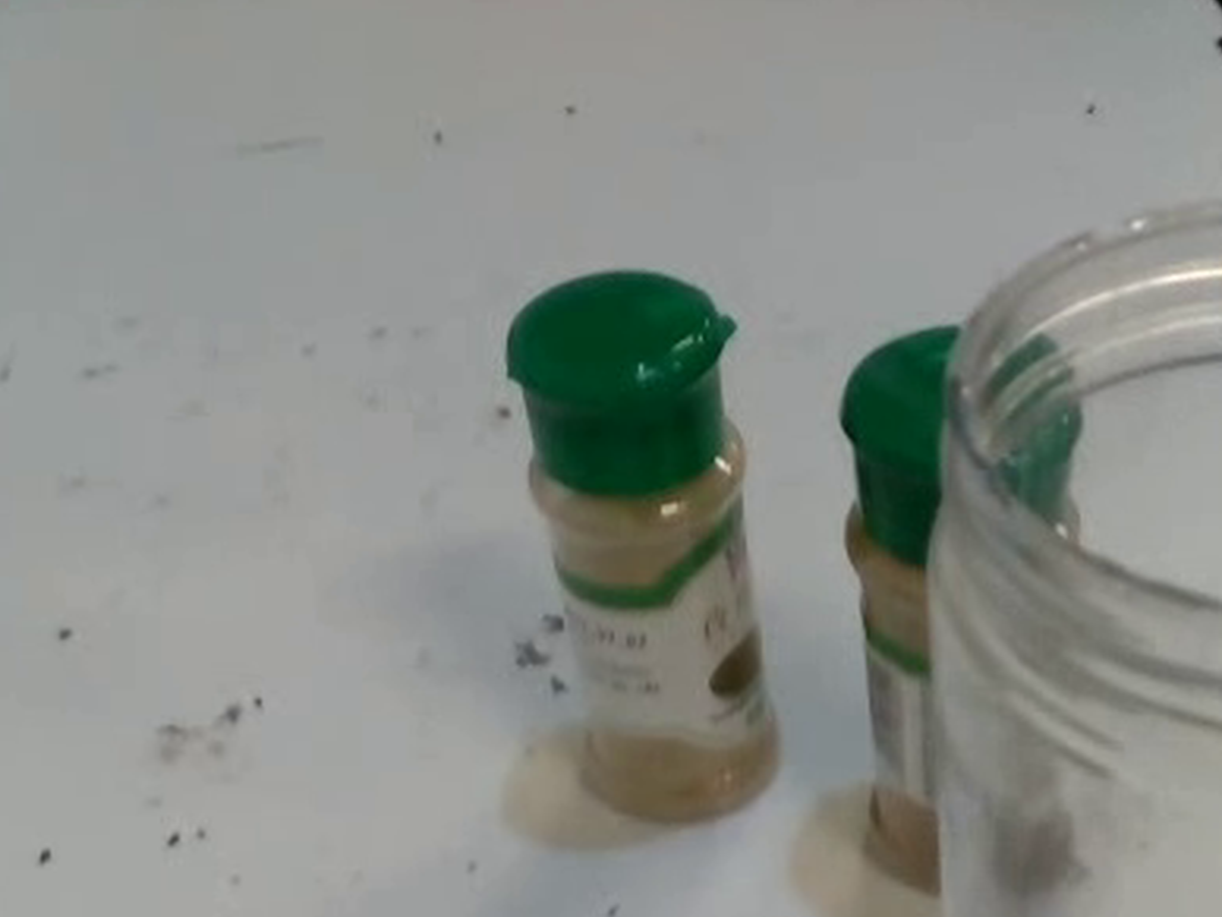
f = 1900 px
How far away does the jar at pixel (637, 467) sit from the point where this was shot, in inches? Write numbers in words. Thirteen inches
Would a 0.6 inches slot accommodate the jar at pixel (637, 467) widthwise? (yes/no) No
